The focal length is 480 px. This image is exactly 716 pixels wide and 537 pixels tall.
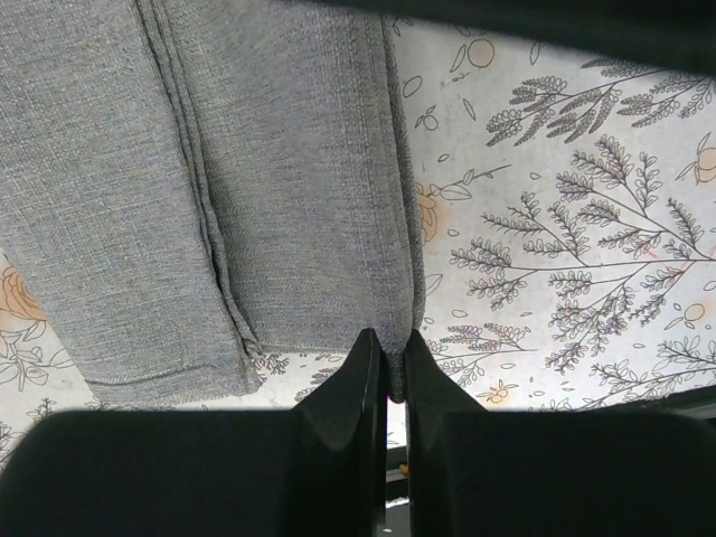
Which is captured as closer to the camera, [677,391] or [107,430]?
[107,430]

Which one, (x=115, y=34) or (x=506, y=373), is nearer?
(x=115, y=34)

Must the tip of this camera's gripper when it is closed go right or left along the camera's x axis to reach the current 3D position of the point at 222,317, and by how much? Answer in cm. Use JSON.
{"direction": "left", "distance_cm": 6.4}

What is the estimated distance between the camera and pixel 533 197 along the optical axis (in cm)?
18.0

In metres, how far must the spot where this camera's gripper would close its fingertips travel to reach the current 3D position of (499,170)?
0.076

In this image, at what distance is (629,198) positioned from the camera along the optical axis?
18.0 centimetres

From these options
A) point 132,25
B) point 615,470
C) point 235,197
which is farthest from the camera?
point 235,197

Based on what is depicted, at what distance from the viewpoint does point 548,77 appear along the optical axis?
0.163 meters

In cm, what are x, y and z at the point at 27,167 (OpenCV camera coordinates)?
(-11.0, -3.4, 17.1)

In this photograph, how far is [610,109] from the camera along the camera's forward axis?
6.54 inches

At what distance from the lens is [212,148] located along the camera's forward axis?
17.1cm

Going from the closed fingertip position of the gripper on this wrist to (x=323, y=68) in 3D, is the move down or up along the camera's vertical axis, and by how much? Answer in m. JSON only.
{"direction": "up", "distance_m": 0.073}

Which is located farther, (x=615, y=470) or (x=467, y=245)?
(x=467, y=245)

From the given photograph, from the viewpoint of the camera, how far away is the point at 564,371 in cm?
21.4

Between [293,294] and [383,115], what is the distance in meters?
0.082

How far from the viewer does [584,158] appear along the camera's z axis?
174 mm

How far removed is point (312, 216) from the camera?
16.5cm

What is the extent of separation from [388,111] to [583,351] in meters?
0.148

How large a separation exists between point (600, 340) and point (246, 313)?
15.4 cm

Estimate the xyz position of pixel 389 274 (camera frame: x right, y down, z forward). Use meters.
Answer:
(0.009, 0.002, 0.128)

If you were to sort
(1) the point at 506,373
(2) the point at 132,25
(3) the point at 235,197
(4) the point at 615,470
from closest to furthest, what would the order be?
1. (4) the point at 615,470
2. (2) the point at 132,25
3. (3) the point at 235,197
4. (1) the point at 506,373

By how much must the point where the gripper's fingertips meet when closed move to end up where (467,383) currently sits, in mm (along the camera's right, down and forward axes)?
(39, 32, 69)

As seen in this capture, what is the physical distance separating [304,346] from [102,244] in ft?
0.270

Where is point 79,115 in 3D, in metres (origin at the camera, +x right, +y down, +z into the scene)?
(-0.090, -0.050, 0.165)

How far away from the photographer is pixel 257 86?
0.506ft

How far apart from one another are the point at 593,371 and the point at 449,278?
8.7 cm

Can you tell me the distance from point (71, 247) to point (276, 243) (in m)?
0.075
